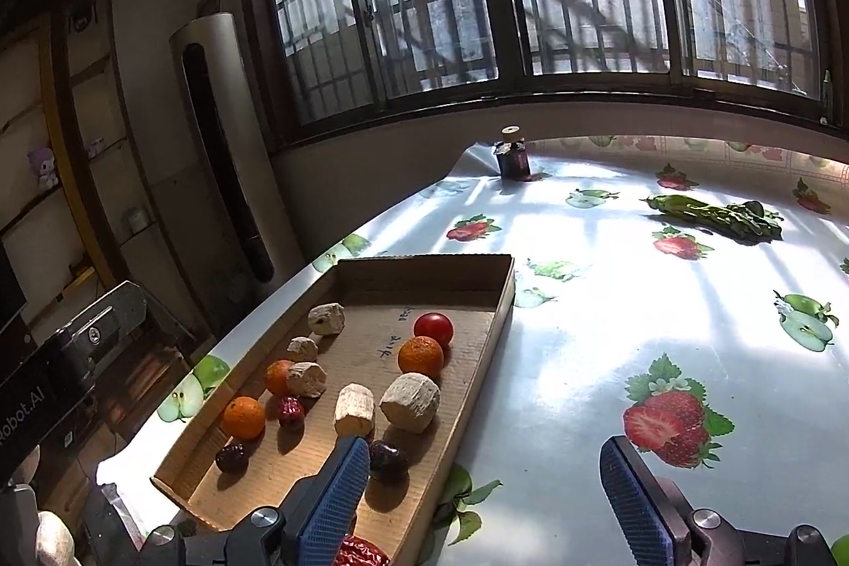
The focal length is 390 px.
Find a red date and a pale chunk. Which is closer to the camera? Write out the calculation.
Red date: at (361, 563), depth ≈ 15.5 cm
Pale chunk: at (411, 401), depth ≈ 22.6 cm
Compare the depths: 15.5 < 22.6
Closer to the camera: red date
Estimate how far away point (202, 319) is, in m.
1.670
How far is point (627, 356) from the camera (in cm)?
27.0
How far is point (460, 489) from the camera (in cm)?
20.8
